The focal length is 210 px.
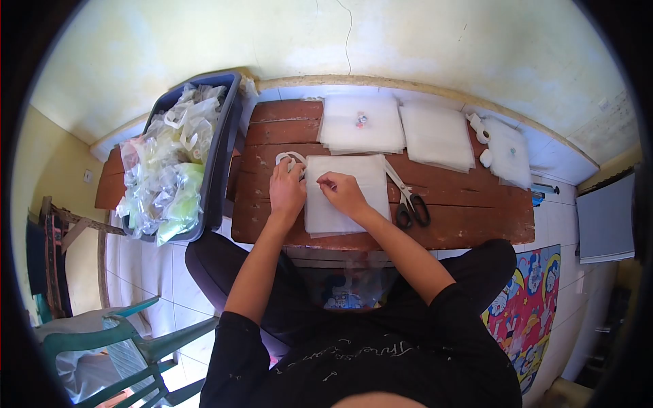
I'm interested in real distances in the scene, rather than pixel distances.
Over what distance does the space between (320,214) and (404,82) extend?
46.9 centimetres

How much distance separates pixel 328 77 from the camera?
524mm

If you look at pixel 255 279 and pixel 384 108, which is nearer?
pixel 255 279

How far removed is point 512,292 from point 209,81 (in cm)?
152.8

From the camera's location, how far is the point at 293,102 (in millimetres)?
577

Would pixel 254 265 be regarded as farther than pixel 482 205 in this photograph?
No

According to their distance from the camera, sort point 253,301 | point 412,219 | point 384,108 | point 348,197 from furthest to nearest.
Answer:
point 384,108 > point 412,219 > point 348,197 > point 253,301

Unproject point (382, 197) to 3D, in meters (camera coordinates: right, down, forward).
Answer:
(0.130, -0.035, 0.506)

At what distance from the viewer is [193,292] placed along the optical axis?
76.1 centimetres

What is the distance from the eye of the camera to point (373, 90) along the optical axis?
54.2cm

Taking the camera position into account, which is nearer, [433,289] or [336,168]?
[433,289]

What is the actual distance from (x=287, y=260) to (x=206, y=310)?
1.557 ft

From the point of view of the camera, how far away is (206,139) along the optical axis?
40.3 centimetres

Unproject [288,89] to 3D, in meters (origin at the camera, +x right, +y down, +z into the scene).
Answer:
(-0.125, -0.371, 0.546)

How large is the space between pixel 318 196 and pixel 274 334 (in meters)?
0.342

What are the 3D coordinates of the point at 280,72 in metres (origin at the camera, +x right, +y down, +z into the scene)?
(-0.147, -0.422, 0.518)

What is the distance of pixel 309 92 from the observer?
1.829 ft

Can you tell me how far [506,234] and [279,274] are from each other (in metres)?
0.755

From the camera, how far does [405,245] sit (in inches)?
14.85

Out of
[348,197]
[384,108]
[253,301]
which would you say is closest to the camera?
[253,301]

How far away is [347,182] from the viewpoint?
42.6 centimetres

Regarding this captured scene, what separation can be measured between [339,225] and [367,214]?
0.327ft

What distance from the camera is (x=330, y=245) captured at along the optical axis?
0.494 metres
